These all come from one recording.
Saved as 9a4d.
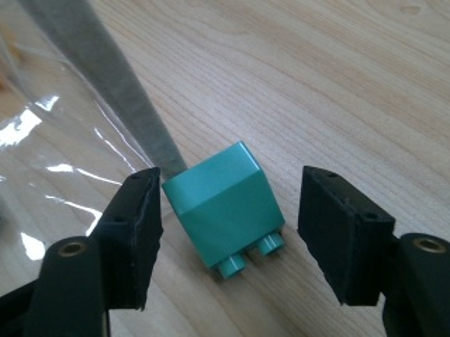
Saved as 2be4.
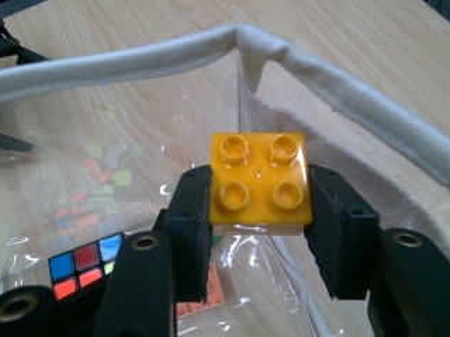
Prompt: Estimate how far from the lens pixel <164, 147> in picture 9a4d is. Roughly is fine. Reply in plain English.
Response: Pixel <164, 147> in picture 9a4d appears at a camera distance of 10 cm.

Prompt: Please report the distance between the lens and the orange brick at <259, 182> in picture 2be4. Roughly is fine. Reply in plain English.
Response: From where the picture was taken, the orange brick at <259, 182> in picture 2be4 is about 10 cm away.

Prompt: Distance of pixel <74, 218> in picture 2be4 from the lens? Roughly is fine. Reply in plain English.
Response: By my estimate, pixel <74, 218> in picture 2be4 is 29 cm from the camera.

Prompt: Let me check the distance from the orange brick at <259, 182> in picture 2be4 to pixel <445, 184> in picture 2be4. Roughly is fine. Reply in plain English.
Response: The distance separating the orange brick at <259, 182> in picture 2be4 and pixel <445, 184> in picture 2be4 is roughly 5 cm.

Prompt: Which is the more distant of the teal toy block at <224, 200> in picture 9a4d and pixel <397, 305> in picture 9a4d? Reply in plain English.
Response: Ranking the teal toy block at <224, 200> in picture 9a4d and pixel <397, 305> in picture 9a4d by depth, the farther comes out as the teal toy block at <224, 200> in picture 9a4d.

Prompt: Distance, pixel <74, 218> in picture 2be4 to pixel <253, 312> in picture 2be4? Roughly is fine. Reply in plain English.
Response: Taking depth into account, pixel <74, 218> in picture 2be4 and pixel <253, 312> in picture 2be4 are 18 cm apart.

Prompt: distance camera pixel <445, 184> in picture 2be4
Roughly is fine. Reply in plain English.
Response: The z-distance from the camera to pixel <445, 184> in picture 2be4 is 8 cm.

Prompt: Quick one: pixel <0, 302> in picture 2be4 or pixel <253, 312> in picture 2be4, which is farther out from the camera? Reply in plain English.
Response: Of pixel <253, 312> in picture 2be4 and pixel <0, 302> in picture 2be4, the one sitting further away is pixel <253, 312> in picture 2be4.

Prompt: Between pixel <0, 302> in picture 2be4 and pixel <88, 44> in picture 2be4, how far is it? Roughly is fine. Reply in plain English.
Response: The distance separating pixel <88, 44> in picture 2be4 and pixel <0, 302> in picture 2be4 is roughly 38 cm.

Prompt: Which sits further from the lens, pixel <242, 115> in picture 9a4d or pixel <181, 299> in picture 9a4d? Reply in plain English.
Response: Given pixel <181, 299> in picture 9a4d and pixel <242, 115> in picture 9a4d, the farther one from the lens is pixel <242, 115> in picture 9a4d.

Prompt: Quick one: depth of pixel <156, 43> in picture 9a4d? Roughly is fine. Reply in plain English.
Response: In camera coordinates, pixel <156, 43> in picture 9a4d has a depth of 17 cm.

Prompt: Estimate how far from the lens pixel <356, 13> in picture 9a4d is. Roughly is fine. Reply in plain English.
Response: From the lens, pixel <356, 13> in picture 9a4d is about 17 cm away.

